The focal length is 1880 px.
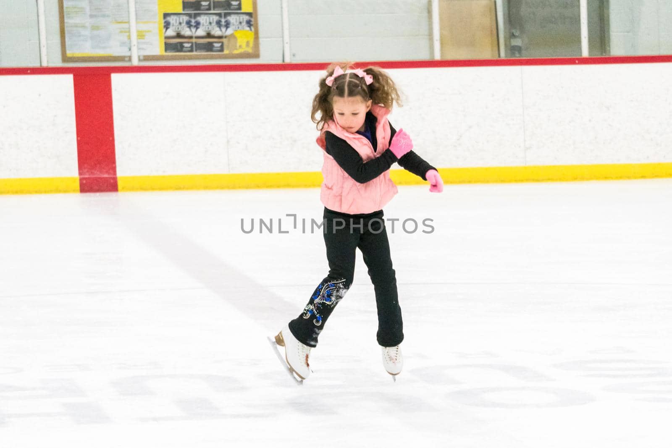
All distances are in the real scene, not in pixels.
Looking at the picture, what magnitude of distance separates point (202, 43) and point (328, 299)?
612 inches

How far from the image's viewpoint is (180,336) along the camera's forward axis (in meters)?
6.57

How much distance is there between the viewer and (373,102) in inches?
208

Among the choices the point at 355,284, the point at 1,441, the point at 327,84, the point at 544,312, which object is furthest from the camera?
the point at 355,284

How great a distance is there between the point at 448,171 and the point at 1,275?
11519mm

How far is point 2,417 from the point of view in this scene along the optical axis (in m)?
4.67

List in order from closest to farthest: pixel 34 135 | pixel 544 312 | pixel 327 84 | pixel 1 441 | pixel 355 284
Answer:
pixel 1 441 → pixel 327 84 → pixel 544 312 → pixel 355 284 → pixel 34 135

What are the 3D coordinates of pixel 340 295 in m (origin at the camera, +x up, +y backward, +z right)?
(-0.20, -5.37, 0.01)

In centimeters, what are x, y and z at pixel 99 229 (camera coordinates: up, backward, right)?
(-4, -1345, -169)

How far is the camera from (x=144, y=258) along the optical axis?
1057 centimetres

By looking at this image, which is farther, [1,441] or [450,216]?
[450,216]

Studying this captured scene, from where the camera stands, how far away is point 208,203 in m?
17.2

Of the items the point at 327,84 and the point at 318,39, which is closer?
the point at 327,84

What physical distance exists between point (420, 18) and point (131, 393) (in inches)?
636

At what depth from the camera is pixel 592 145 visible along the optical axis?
21094 millimetres

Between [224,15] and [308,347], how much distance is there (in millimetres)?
15312

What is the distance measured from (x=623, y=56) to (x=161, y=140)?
527cm

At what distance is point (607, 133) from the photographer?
21.1 metres

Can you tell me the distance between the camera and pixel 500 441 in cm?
411

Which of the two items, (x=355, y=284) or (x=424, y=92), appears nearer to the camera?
(x=355, y=284)

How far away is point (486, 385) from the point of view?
506 cm

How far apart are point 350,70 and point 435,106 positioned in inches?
613

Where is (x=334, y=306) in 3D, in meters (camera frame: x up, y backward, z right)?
(-0.24, -5.41, 0.00)
